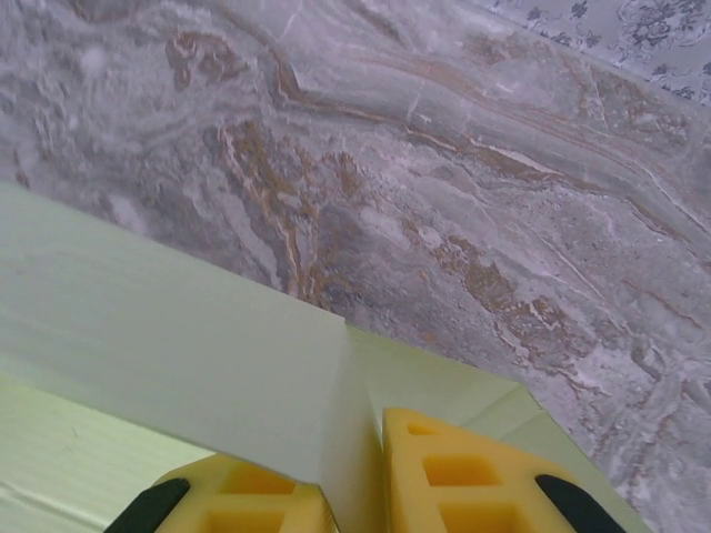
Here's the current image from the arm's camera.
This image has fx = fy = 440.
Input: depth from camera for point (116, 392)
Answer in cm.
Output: It's roughly 6.3 cm from the lens.
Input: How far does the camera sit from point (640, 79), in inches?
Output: That's 13.8 in.
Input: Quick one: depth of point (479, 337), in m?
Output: Estimated at 0.274 m.
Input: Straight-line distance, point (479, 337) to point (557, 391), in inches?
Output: 2.4 in
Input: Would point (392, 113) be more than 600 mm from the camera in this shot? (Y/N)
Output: N
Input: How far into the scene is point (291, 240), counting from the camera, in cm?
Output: Roughly 27.1 cm.
